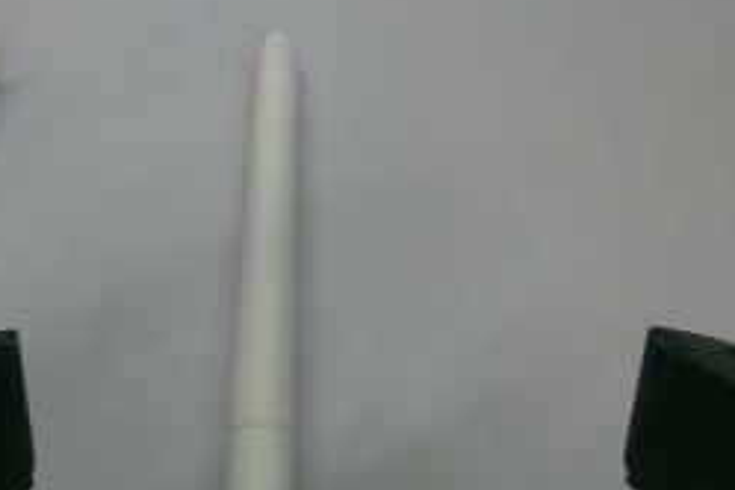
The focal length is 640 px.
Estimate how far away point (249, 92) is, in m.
0.186
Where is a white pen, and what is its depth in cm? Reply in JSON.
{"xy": [261, 411], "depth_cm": 12.5}
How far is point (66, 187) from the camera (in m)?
0.168
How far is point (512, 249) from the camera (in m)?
0.156
